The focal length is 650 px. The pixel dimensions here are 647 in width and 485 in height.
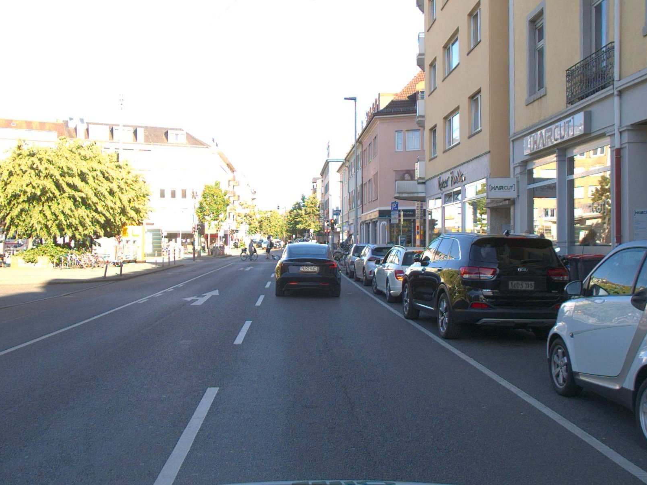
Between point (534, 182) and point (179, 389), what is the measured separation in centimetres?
1594

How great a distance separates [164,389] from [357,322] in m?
6.38

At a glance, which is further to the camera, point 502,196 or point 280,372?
point 502,196

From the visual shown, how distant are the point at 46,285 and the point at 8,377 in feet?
60.8

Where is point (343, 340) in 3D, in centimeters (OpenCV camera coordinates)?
(31, 147, 1021)

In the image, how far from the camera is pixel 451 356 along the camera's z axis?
9.00m

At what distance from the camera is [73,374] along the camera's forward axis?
7.59 metres

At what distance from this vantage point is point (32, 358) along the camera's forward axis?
8714mm

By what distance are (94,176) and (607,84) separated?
99.3 feet

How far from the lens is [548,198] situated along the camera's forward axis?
2049cm

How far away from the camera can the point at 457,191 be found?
96.6ft

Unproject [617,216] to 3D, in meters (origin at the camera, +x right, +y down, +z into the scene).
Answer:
(6.33, -0.55, 14.21)

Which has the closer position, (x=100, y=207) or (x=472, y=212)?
(x=472, y=212)

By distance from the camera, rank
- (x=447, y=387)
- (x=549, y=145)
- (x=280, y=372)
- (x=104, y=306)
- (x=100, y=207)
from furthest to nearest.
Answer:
(x=100, y=207), (x=549, y=145), (x=104, y=306), (x=280, y=372), (x=447, y=387)

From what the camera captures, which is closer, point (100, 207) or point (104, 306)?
point (104, 306)

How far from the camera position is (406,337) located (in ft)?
35.4

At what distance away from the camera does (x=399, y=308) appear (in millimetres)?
15687

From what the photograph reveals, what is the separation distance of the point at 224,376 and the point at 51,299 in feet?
47.5

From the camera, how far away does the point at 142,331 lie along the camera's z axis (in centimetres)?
1118

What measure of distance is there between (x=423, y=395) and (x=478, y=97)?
67.2 ft

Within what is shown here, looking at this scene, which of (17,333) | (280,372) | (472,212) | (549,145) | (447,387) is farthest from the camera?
(472,212)

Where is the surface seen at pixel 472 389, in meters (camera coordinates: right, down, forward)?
(1.56, 1.46, 6.88)

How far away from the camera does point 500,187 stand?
20.2m
